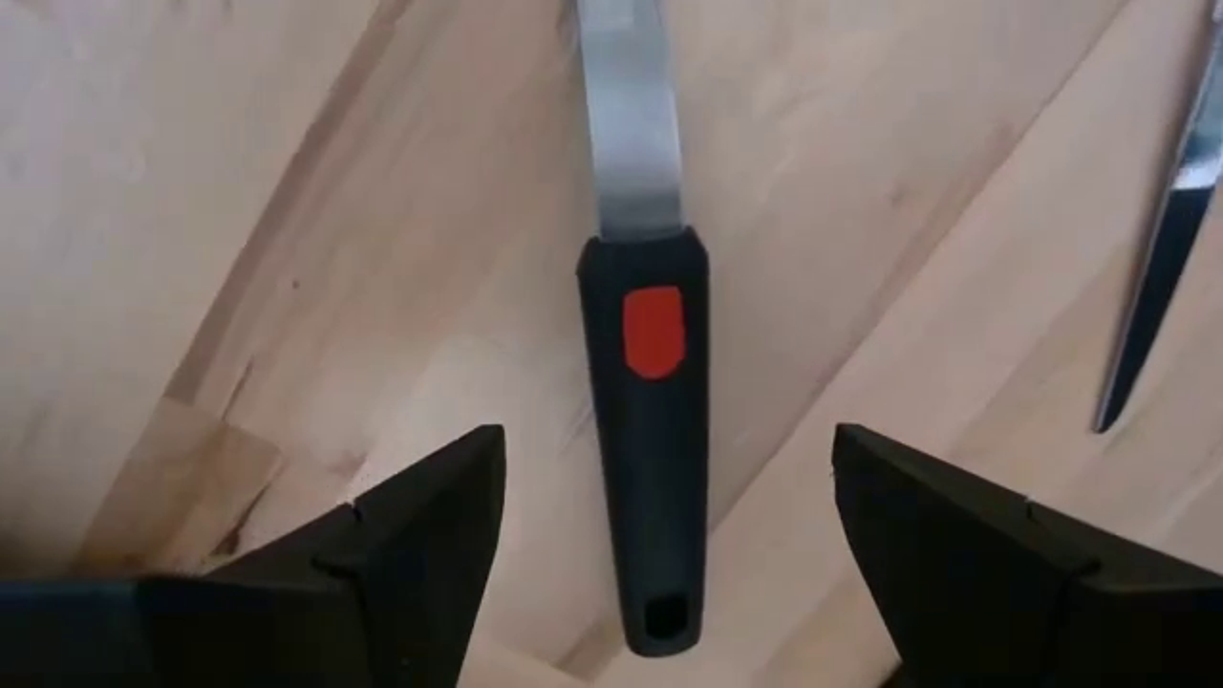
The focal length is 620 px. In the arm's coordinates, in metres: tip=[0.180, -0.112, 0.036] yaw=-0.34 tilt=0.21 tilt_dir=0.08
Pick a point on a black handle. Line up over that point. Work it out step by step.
Black handle: at (643, 279)
Going straight down, the gripper lands at: (645, 413)
Error right in the picture ≈ -0.001 m
Error up in the picture ≈ 0.028 m
Picture right, in the arm's axes = (cos(yaw), sin(yaw)) = (cos(-0.34), sin(-0.34)) = (0.943, -0.333)
Picture up, in the arm's axes = (-sin(yaw), cos(yaw)) = (0.333, 0.943)
Move = error right · picture right + error up · picture up = -0.001 · (0.943, -0.333) + 0.028 · (0.333, 0.943) = (0.008, 0.027) m
Goal = tip + move = (0.180, -0.112) + (0.008, 0.027) = (0.188, -0.085) m
Distance to move = √(0.008² + 0.027²) = 0.028 m
Lined up already (within 0.02 m)? 0.028 ≥ 0.02, so no
